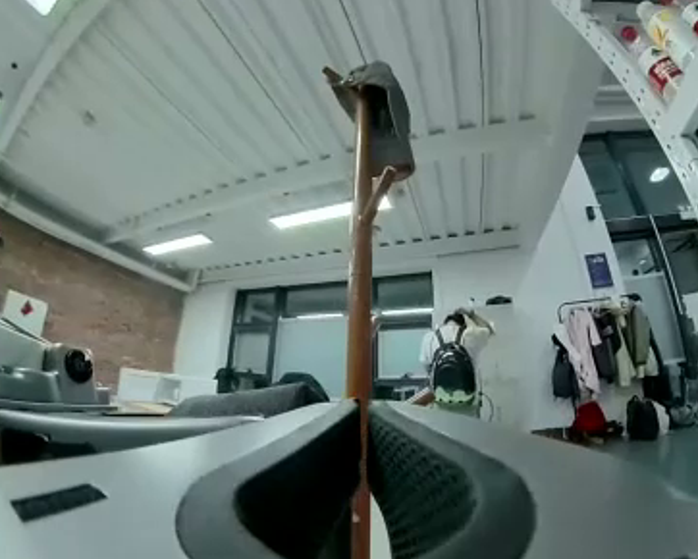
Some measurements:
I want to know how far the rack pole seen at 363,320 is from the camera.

Close to 366 mm.

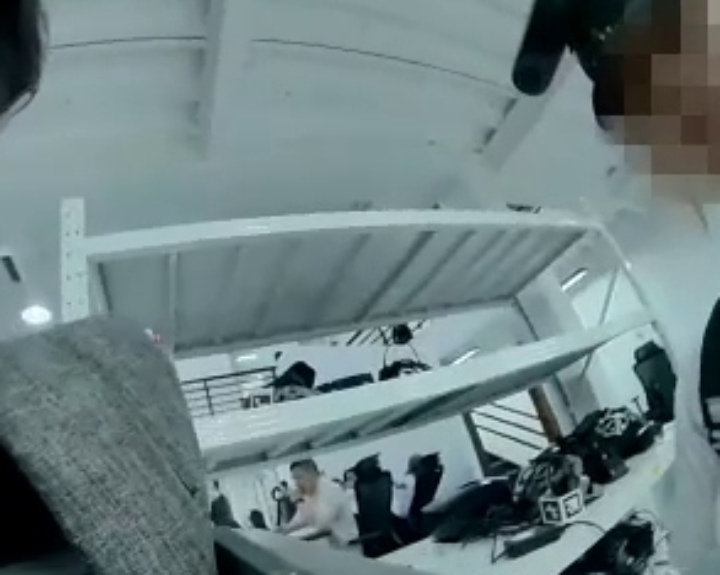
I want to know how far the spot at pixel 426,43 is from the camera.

Close to 1852 mm.

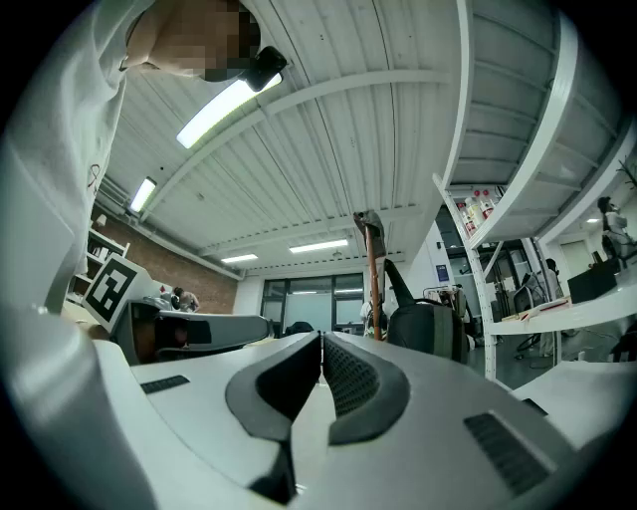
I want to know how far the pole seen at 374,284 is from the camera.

Close to 664 mm.

